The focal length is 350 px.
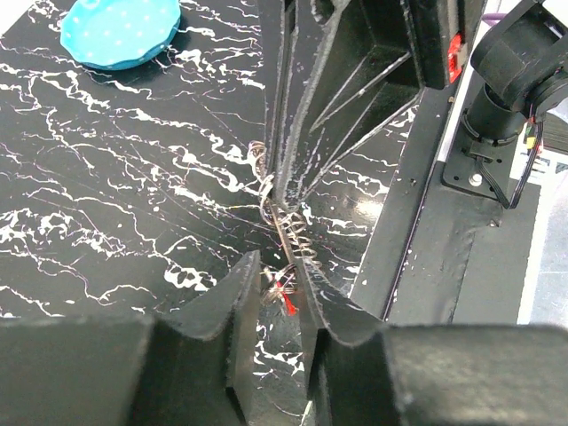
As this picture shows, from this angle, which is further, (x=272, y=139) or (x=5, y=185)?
(x=5, y=185)

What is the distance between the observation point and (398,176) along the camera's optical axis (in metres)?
0.424

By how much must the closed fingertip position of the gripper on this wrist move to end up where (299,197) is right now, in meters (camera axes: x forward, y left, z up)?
(0.000, -0.008, 0.027)

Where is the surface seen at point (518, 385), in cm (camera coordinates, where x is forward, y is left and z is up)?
(3.0, -2.0, -1.5)

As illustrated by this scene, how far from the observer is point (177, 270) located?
15.64 inches

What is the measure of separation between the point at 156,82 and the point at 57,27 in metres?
0.246

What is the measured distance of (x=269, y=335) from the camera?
0.360m

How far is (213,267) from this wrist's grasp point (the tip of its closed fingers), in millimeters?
261

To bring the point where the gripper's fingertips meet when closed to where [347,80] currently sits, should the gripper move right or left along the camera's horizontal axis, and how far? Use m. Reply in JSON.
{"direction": "right", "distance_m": 0.026}

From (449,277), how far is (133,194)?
1.271 feet

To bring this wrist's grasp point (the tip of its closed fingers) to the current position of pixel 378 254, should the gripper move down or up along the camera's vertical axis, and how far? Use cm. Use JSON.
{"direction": "down", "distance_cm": 2.3}

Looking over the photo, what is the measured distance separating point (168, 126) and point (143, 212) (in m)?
0.131

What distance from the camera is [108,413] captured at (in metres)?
0.039

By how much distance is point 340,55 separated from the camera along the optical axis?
118mm

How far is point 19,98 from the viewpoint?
0.531 meters

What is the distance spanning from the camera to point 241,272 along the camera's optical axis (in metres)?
0.134

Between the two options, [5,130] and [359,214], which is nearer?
[359,214]

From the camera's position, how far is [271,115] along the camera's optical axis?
0.136 metres

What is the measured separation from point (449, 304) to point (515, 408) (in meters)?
0.364

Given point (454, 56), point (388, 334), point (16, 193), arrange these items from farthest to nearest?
point (16, 193), point (454, 56), point (388, 334)

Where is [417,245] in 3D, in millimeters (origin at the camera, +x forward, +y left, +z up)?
(381, -146, -32)

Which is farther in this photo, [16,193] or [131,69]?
[131,69]

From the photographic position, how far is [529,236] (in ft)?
1.215

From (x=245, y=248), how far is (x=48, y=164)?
312 millimetres

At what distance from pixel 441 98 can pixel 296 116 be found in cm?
41.3

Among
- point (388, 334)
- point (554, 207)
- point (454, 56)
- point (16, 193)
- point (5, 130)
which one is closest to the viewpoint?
point (388, 334)

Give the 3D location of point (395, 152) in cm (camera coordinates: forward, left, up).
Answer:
(43.2, -13.8, 8.0)
